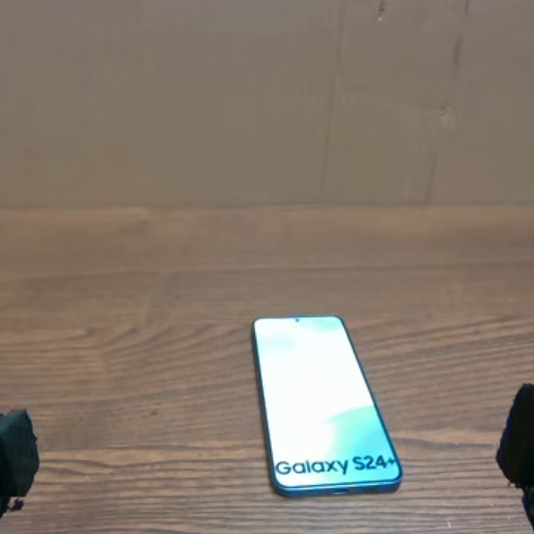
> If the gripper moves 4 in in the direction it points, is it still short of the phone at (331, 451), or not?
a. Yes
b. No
a
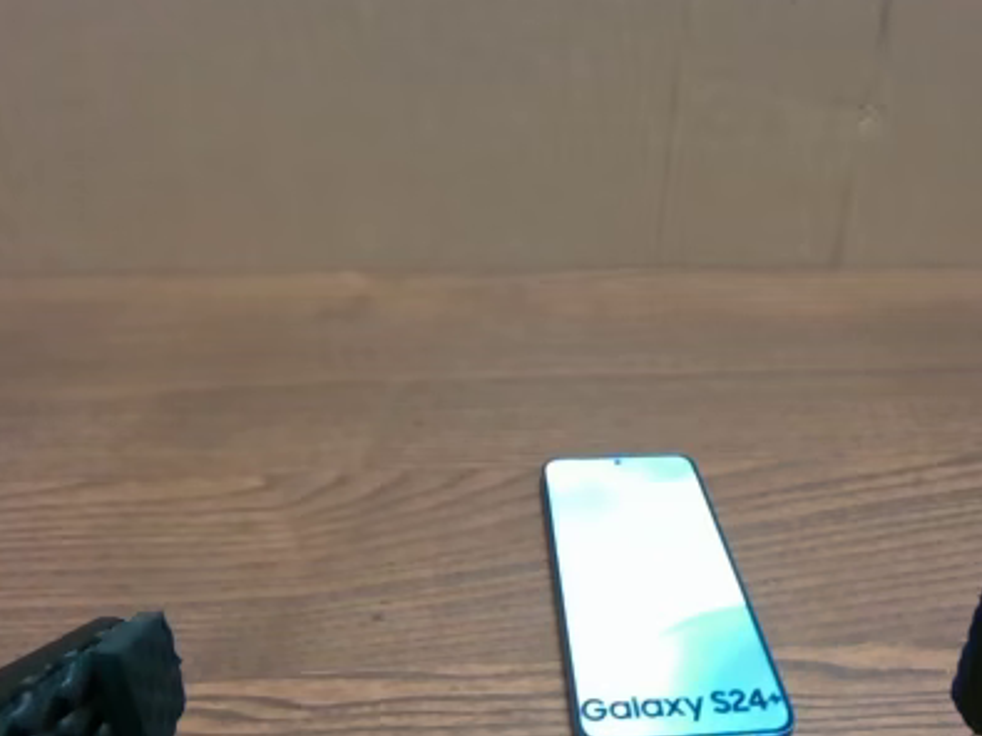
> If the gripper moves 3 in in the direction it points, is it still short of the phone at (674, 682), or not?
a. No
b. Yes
b
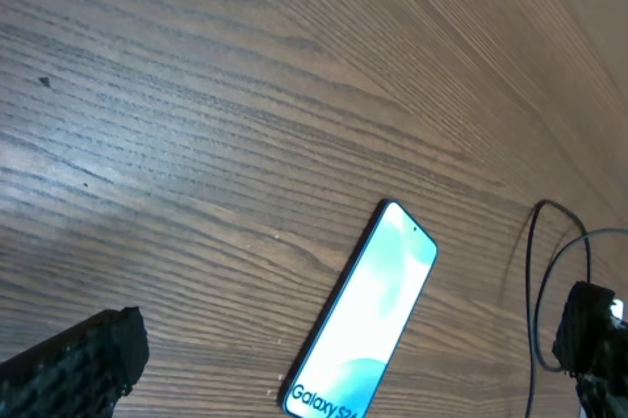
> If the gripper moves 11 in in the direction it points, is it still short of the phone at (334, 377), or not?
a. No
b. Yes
a
